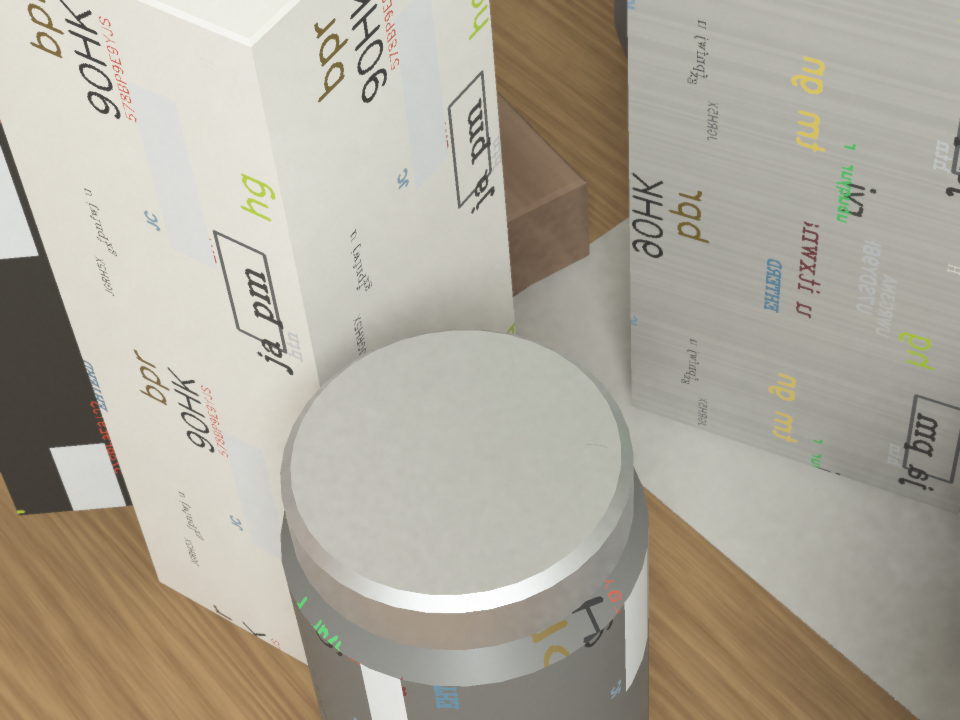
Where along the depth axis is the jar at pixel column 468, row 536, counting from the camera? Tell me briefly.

It's roughly 31.3cm from the lens.

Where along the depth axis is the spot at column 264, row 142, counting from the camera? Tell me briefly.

It's roughly 32.4cm from the lens.

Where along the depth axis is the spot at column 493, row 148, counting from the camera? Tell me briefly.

It's roughly 39.5cm from the lens.

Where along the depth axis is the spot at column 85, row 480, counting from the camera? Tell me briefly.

It's roughly 49.9cm from the lens.

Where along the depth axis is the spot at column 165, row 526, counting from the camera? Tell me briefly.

It's roughly 46.5cm from the lens.

